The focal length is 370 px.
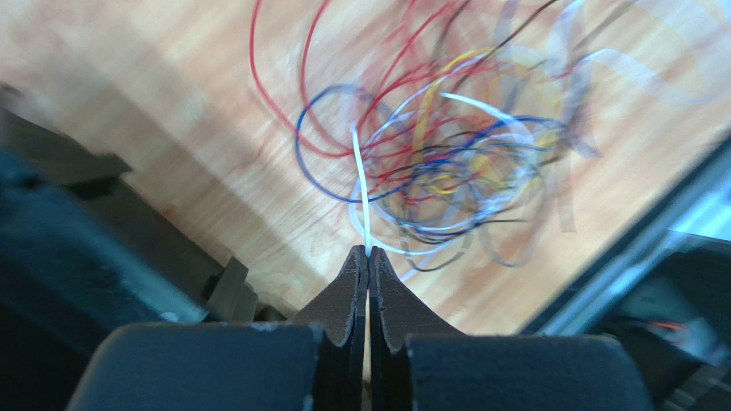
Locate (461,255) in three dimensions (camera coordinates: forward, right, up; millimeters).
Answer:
(285, 70, -36)

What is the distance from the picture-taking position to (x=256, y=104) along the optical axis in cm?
22.8

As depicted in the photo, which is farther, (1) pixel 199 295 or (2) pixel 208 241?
(2) pixel 208 241

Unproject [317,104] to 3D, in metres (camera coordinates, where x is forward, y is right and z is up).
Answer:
(0.236, -0.034, 0.067)

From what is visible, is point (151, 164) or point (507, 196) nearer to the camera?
point (151, 164)

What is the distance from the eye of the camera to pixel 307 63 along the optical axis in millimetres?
229

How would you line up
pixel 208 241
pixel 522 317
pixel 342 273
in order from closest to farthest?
pixel 342 273 < pixel 208 241 < pixel 522 317

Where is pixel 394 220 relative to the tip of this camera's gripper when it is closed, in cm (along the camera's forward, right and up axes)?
(11.7, 1.8, 1.1)

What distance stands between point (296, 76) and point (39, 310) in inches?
8.34

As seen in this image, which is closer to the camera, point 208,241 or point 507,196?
point 208,241

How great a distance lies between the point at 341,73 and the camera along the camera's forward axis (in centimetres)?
23.5

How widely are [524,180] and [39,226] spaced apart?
1.046 feet

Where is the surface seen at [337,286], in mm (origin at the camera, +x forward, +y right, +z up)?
(100, -9, -21)

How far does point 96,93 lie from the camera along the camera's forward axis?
0.681 feet

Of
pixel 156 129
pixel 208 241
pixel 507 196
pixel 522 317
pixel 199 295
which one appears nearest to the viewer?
pixel 199 295

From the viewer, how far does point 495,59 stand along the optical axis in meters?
0.256

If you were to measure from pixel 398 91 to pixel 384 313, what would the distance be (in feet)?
0.638

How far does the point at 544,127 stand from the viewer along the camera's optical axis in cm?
27.7

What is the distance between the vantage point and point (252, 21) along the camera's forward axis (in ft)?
0.712

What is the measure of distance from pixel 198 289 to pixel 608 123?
1.023ft

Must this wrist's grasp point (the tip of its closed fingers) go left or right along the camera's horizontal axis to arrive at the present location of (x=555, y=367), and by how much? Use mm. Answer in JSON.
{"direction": "right", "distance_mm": 16}

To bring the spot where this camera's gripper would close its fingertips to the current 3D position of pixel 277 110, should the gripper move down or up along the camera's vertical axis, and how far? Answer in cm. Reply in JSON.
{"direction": "up", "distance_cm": 8.1}

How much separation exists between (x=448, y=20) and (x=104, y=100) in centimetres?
21.5

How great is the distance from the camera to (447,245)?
0.281 m

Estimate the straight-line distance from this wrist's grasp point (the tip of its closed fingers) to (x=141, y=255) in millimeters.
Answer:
99

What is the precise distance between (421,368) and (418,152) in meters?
0.236

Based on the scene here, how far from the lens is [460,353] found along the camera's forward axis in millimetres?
31
